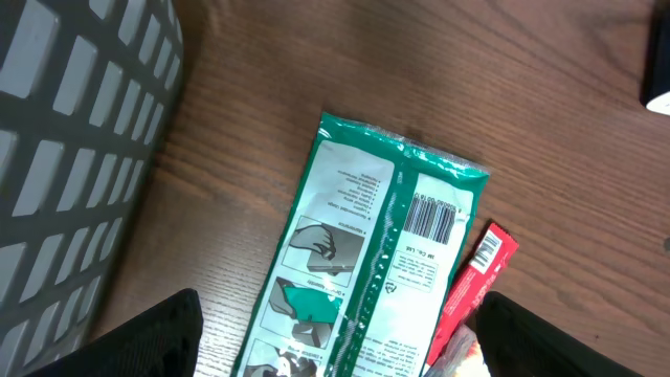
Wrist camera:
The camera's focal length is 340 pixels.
Give me the width of the barcode at (431,216), please. [millimetres] Roughly is fine. Number only. 35
